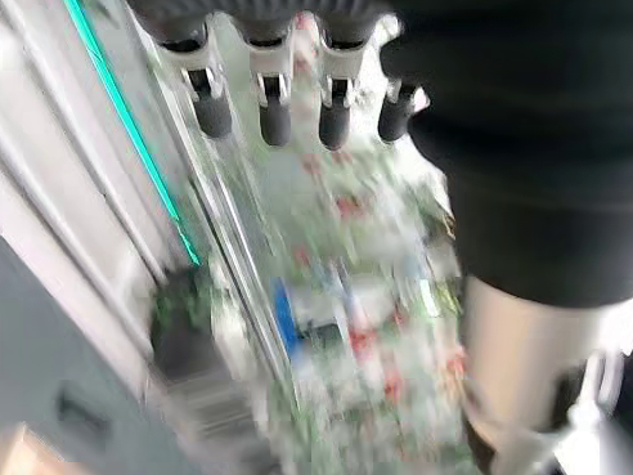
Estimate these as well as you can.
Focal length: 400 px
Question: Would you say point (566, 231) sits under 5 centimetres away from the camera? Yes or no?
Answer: no

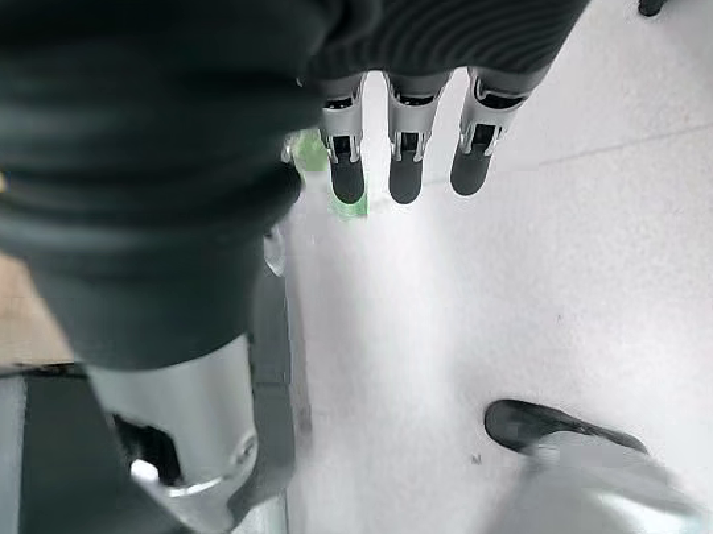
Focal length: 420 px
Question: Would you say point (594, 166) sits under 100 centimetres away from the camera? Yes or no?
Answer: yes

